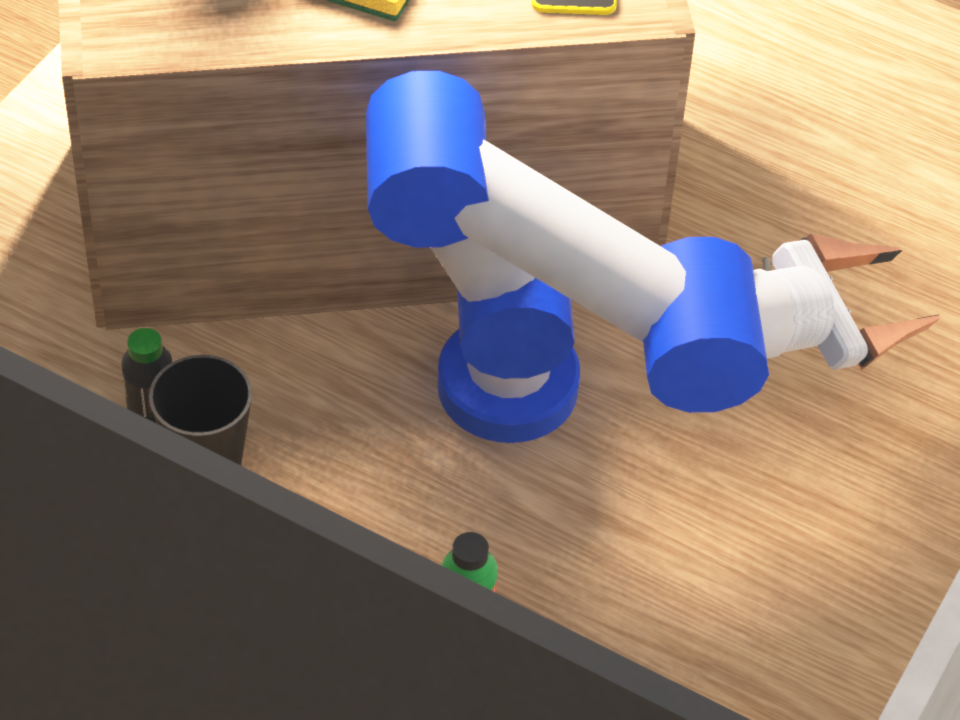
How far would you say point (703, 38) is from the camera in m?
2.544

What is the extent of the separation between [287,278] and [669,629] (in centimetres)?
48.6

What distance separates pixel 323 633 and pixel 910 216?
965 mm

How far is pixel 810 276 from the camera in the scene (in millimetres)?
2047

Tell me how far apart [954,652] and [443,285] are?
0.928 metres

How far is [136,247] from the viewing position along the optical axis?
2.189 m

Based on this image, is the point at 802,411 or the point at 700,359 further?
the point at 802,411

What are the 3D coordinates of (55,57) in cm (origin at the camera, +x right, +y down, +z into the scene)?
(-43.5, -31.0, 249.4)

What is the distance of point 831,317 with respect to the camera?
6.713 ft

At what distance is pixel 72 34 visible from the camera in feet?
6.723

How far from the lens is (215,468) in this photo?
1.599 meters

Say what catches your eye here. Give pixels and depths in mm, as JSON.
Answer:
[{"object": "cup", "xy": [204, 403], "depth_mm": 2166}]

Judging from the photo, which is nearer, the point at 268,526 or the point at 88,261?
the point at 268,526

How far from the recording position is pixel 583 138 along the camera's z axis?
2.155 meters

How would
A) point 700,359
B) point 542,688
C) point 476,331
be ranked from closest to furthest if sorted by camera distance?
point 542,688 → point 700,359 → point 476,331

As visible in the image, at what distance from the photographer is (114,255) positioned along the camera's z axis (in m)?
2.193

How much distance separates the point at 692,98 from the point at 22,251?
2.277 ft

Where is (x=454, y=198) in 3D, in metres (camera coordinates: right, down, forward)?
(-0.021, -0.130, 1.959)
